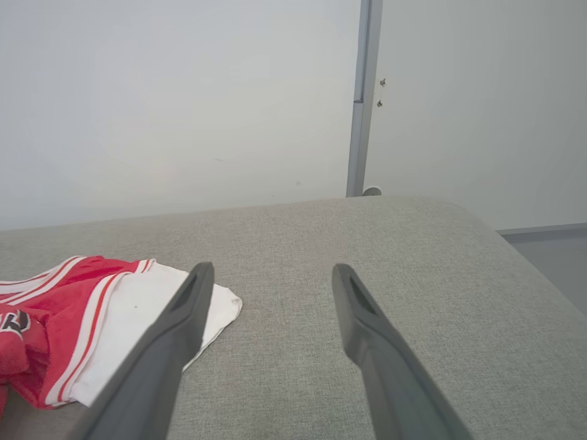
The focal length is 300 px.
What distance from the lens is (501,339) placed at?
0.255 meters

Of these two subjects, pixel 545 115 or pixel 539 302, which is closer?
pixel 539 302

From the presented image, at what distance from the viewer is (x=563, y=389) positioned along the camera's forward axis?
0.722 ft

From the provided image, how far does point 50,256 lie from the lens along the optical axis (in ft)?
1.133

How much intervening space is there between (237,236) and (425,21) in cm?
48.9

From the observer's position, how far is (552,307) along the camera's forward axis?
0.931ft

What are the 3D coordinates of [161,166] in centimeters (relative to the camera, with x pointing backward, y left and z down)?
(-54.1, 24.5, -9.9)

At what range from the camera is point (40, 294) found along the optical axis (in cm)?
26.9

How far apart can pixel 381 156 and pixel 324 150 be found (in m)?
0.150

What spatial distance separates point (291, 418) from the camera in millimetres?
203

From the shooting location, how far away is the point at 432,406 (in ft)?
0.193

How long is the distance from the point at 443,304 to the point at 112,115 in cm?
54.2

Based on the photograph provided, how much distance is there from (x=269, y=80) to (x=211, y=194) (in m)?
0.237

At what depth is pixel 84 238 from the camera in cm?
37.7

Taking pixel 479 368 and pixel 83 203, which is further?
pixel 83 203

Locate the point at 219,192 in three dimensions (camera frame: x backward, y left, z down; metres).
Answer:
(-0.586, 0.147, -0.055)

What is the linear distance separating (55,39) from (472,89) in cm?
72.2

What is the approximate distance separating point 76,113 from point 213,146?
232 millimetres

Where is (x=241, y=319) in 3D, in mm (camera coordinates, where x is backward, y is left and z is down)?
(-264, 46, 88)

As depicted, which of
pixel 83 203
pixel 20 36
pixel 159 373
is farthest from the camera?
pixel 83 203

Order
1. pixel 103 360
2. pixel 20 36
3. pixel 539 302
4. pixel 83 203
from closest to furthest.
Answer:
pixel 103 360 → pixel 539 302 → pixel 20 36 → pixel 83 203

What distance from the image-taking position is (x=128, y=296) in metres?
0.254
